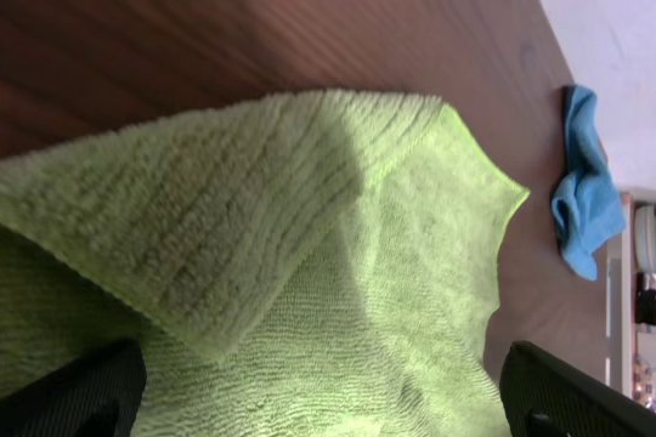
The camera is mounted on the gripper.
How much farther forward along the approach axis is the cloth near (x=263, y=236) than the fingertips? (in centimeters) 3.3 cm
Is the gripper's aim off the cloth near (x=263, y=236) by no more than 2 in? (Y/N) Y
